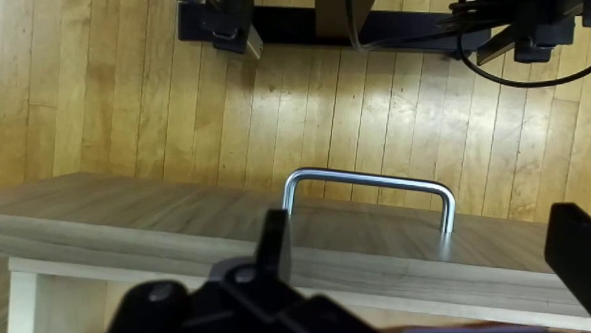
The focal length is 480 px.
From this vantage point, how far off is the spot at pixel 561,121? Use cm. About 100.1cm.
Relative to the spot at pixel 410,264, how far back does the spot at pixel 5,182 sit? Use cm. About 83.9cm.
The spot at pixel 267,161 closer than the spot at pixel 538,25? No.
